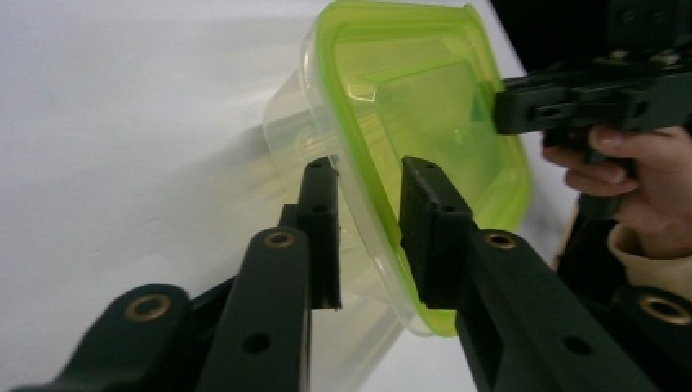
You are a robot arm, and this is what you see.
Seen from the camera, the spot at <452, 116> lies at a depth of 181 mm.
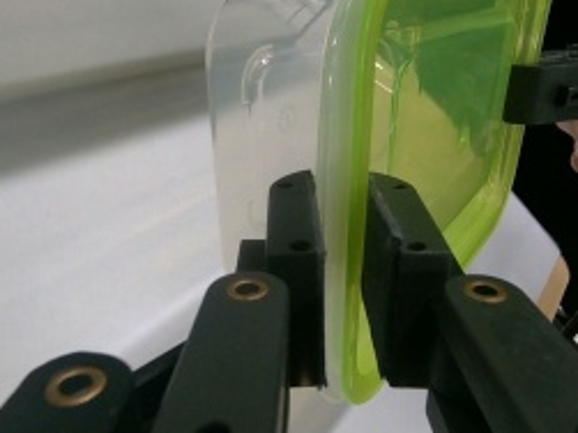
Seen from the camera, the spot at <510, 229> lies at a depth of 478 mm.
